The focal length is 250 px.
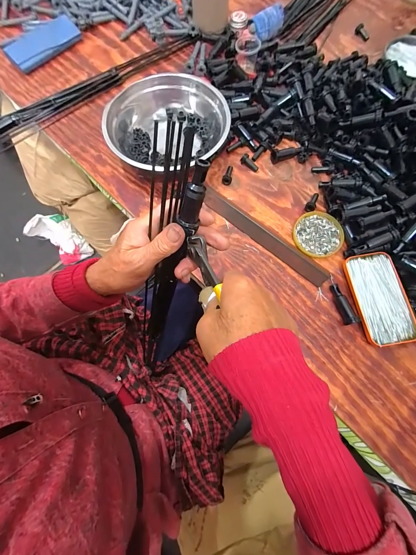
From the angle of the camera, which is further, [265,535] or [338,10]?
[338,10]

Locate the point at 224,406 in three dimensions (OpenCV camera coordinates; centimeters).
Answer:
(3.2, 25.0, 47.9)

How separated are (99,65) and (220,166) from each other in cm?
38.3

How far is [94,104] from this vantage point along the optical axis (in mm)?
528

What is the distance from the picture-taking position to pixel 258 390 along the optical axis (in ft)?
0.456

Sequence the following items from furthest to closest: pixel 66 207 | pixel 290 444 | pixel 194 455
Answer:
1. pixel 66 207
2. pixel 194 455
3. pixel 290 444

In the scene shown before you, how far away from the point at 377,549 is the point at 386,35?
0.930m

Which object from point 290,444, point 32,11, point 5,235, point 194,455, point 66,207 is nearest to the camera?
point 290,444

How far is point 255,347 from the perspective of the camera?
0.495ft

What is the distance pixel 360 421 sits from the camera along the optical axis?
0.355 m

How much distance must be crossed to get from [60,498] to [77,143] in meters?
0.556

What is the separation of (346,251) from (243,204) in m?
0.195

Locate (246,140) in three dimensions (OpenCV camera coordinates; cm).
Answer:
(7.6, -26.9, 48.6)

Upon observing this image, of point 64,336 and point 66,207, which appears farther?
point 66,207

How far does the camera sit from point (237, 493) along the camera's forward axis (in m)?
0.731

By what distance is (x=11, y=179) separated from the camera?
132.2 centimetres

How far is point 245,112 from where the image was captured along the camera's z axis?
489 millimetres

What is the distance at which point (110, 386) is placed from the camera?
1.302 ft

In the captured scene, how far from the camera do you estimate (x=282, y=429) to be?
128mm

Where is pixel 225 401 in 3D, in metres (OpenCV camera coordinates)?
(0.033, 0.238, 0.476)

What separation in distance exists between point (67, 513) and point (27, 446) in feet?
0.195

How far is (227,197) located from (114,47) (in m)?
0.488

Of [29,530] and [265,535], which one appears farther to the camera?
[265,535]
